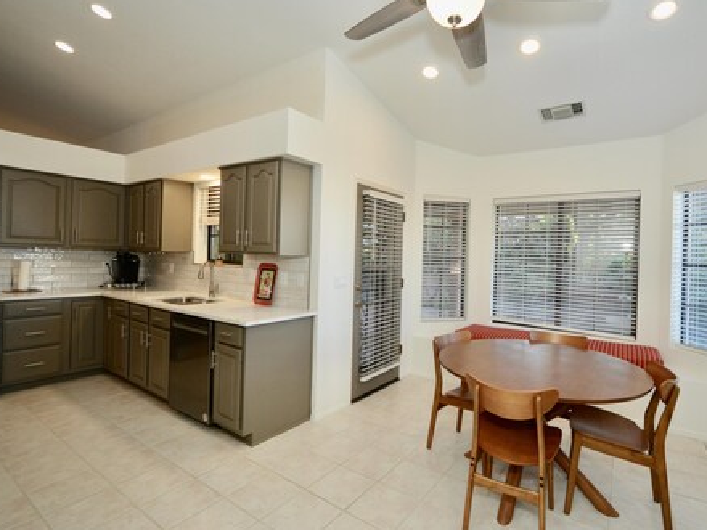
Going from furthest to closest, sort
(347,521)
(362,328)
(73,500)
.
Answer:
(362,328) > (73,500) > (347,521)

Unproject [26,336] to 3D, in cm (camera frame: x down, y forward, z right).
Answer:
(67, 400, -301)

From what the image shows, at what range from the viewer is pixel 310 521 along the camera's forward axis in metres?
2.01

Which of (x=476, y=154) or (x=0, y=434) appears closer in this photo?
(x=0, y=434)

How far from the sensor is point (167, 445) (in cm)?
288

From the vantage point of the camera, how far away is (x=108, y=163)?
463 centimetres

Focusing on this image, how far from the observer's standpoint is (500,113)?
3.26 m

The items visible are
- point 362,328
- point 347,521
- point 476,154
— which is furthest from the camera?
point 476,154

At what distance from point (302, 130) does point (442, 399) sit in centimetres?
232

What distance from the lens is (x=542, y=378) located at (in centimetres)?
187

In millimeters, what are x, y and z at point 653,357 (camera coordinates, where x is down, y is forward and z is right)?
(840, 2783, 2746)

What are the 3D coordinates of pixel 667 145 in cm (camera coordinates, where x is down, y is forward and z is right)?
(-117, 290, 306)

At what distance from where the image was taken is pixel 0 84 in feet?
15.4

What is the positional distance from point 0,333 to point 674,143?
21.3ft

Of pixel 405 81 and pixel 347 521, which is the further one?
pixel 405 81

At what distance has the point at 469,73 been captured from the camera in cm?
285

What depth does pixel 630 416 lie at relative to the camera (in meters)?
2.78

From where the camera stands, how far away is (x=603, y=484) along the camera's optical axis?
6.80 feet

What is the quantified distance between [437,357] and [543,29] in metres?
2.41

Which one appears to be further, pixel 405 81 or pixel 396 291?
pixel 396 291

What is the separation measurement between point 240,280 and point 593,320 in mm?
3813

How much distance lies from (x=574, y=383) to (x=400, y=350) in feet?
8.01

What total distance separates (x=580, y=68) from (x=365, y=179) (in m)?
2.04
